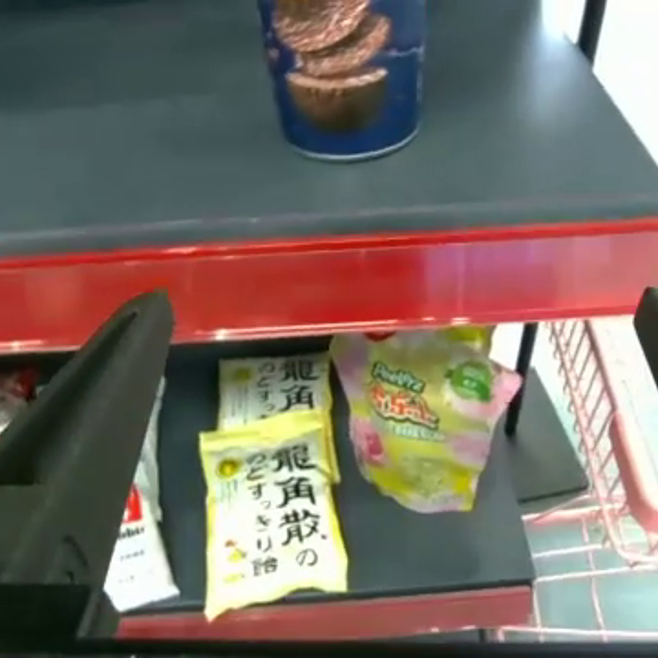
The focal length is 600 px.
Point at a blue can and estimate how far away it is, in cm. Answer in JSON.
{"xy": [344, 44], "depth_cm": 23.4}
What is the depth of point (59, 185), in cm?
29.3
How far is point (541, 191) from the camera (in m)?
0.256
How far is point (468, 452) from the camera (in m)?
0.569
